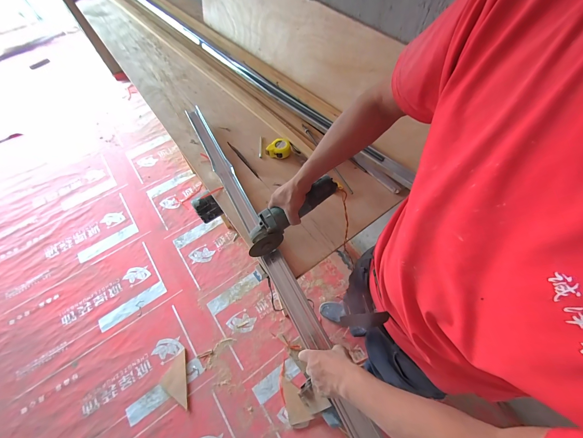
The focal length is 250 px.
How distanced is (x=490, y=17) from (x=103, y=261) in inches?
84.93

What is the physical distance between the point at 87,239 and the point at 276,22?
189.6 cm

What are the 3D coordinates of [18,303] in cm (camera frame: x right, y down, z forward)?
(-171.0, 53.0, 153.7)

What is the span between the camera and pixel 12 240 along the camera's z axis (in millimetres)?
1818

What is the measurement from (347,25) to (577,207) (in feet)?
2.665

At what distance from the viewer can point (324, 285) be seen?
152.8 cm

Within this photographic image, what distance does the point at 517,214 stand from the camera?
0.207 metres

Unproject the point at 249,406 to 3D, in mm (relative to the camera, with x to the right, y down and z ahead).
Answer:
(-212, 948, 1244)

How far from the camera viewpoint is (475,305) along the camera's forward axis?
0.277 meters

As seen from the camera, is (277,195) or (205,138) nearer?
(277,195)

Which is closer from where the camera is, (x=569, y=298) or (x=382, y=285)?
(x=569, y=298)

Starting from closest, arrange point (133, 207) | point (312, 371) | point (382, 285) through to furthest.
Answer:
1. point (382, 285)
2. point (312, 371)
3. point (133, 207)

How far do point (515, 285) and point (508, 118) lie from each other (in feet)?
0.475

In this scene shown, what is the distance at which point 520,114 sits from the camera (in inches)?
7.63

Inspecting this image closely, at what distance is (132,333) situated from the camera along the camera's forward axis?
1428 mm

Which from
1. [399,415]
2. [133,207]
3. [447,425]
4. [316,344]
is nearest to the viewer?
[447,425]

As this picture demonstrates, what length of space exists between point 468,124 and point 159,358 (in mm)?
1679

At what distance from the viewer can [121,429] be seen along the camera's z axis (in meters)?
1.205

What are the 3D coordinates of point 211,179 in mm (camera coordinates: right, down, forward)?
(-281, -136, 856)

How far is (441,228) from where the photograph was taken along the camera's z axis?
0.290 metres

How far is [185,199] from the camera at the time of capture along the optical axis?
196.7 cm

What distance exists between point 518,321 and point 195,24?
2.254 metres

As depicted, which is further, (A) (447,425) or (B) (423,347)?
(B) (423,347)
